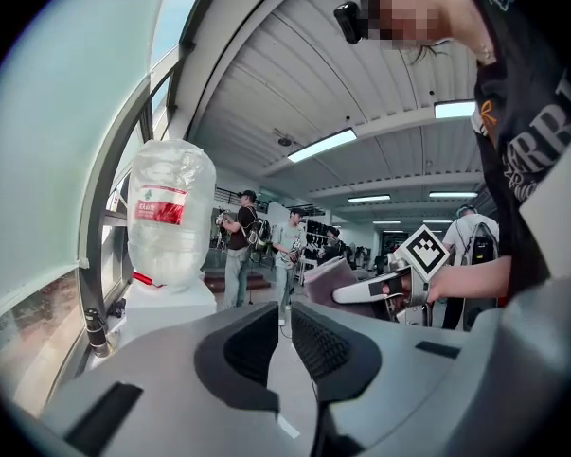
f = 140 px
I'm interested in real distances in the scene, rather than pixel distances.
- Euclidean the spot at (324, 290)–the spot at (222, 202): 423 cm
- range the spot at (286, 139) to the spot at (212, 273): 284 cm
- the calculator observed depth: calculator not found
